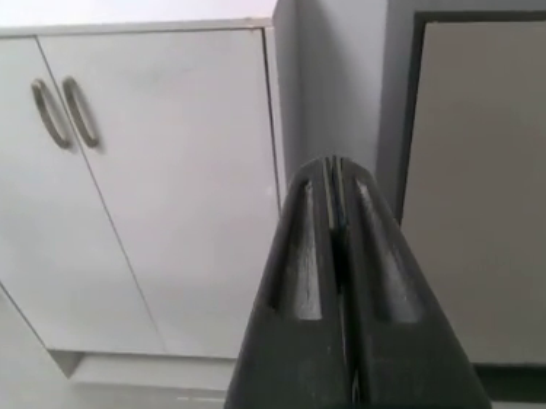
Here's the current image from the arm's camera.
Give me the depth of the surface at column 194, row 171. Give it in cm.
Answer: I'd estimate 75.8 cm.
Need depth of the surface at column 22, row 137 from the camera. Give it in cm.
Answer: 74.2 cm or so.
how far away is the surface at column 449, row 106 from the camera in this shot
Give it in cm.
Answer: That's 63.5 cm.
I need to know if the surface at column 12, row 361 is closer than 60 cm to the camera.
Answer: No
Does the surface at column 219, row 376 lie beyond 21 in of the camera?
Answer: Yes
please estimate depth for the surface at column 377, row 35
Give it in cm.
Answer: Roughly 89.4 cm from the viewpoint.
